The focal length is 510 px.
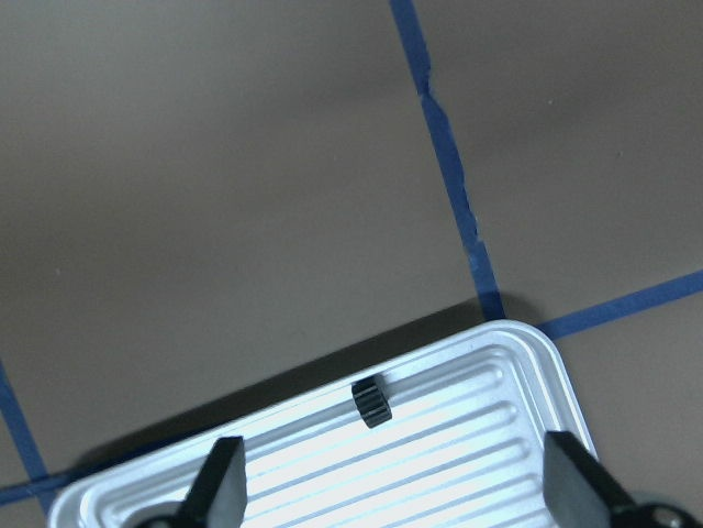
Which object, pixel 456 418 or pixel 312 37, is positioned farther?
pixel 456 418

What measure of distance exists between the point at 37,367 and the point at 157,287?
0.069 m

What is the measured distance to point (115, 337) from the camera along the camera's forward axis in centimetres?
23.5

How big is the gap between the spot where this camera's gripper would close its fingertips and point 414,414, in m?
0.084

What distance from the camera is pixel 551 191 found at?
0.226 meters

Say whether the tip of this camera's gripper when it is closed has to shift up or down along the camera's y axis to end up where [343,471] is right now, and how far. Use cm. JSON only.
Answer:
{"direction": "down", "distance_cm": 4.2}

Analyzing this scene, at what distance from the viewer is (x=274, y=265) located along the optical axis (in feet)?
0.756

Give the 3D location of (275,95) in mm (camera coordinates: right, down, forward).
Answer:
(-34, -73, 222)

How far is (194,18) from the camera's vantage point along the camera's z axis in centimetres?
21.8

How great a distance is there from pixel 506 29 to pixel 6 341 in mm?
265

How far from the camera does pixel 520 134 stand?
223mm

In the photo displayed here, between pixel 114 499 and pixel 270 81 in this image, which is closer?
pixel 270 81

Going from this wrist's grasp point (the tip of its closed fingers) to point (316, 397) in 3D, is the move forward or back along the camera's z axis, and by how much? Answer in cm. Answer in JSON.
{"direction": "forward", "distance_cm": 7.4}

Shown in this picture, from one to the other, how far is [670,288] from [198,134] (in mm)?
223

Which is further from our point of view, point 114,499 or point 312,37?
point 114,499

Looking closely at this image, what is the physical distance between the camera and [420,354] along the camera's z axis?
231 mm

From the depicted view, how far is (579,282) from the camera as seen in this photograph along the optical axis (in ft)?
0.755

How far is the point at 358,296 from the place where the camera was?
231 mm

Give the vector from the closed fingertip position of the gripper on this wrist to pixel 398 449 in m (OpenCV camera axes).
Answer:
(0.009, 0.031, 0.084)

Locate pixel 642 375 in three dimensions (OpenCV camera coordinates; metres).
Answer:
(0.133, 0.051, 0.234)

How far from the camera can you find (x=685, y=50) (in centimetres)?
21.9

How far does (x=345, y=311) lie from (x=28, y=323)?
0.146 m

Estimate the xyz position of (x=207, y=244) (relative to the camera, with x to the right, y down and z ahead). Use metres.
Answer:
(-0.066, -0.009, 0.230)

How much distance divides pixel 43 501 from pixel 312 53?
0.246 m

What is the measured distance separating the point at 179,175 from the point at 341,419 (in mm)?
135
